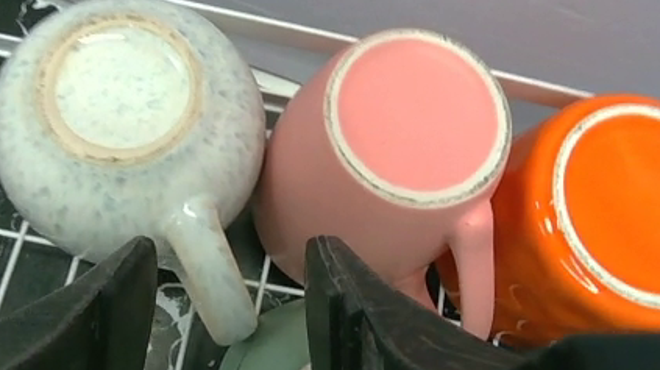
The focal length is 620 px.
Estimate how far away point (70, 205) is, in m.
0.187
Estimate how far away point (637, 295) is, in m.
0.190
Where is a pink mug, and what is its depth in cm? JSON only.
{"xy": [390, 147], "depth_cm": 17.6}
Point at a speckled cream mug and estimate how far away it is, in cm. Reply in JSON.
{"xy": [127, 125], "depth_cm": 18.6}
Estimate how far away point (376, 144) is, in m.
0.176
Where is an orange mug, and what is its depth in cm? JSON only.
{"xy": [626, 233], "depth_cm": 19.5}
